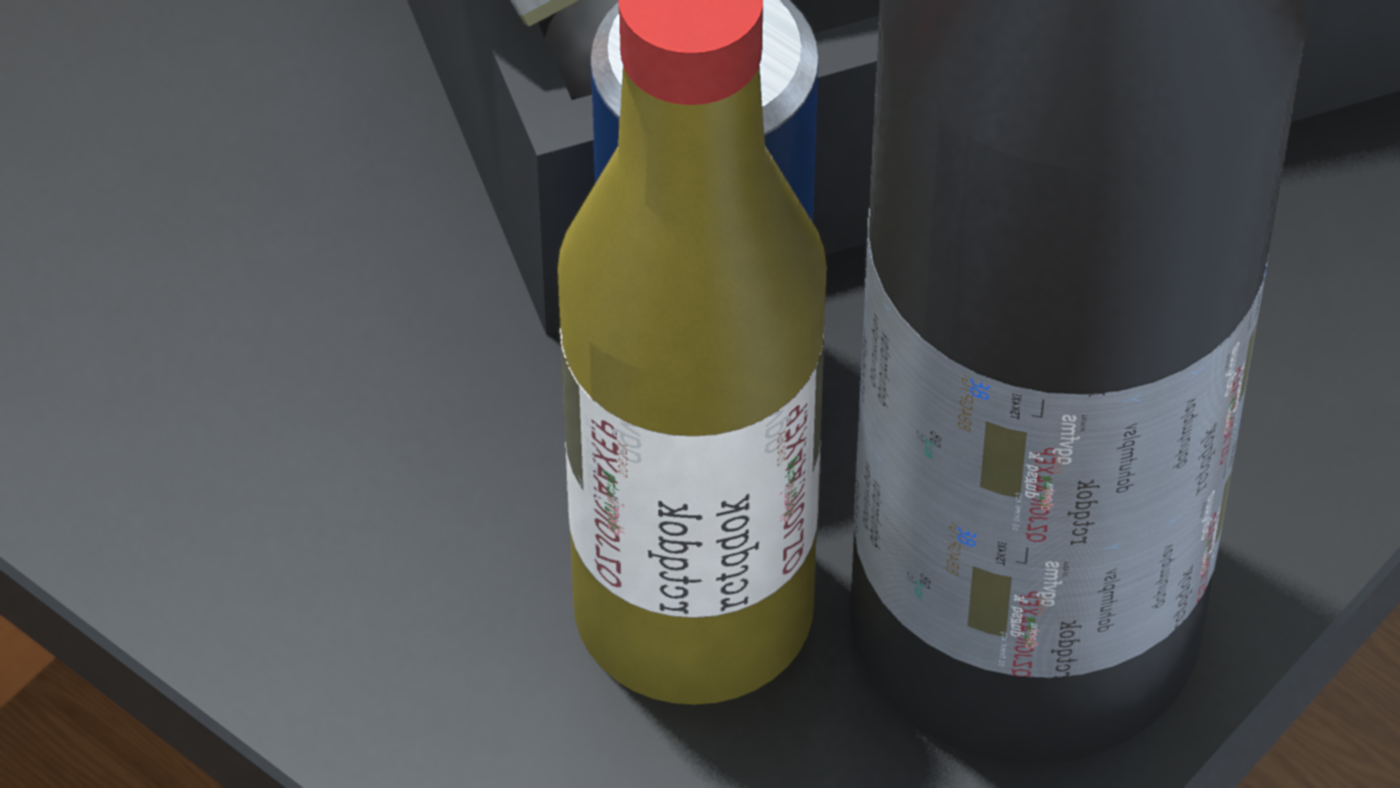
Query: How far does the bottle at (692, 371) lie from the point of view of this shot in millimetres? No need to be exact.
Result: about 970 mm
Query: Say how far the spot at pixel (611, 555) is from the bottle at (692, 371). (in millimetres) No need to be exact.
Result: about 86 mm
Query: Distance of the spot at pixel (907, 548) relative to the spot at pixel (933, 616) in millimetres? No need to be exact.
Result: about 22 mm
Query: What's the camera depth reading for the spot at pixel (933, 616) in millimetres? No need to be exact.
Result: about 1036 mm
Query: Find the distance between the spot at pixel (1332, 599) and the camera. (in millimetres) No need to be exact.
Result: about 1101 mm
Query: What is the depth value of the spot at pixel (689, 356) in millimetres? No need to be exact.
Result: about 968 mm
Query: Estimate the camera's range to the spot at pixel (1112, 497). (in millimetres) No need to be exact.
Result: about 982 mm
Query: What's the depth of the spot at pixel (907, 548) in this frame in millimetres? No need to be exact.
Result: about 1023 mm
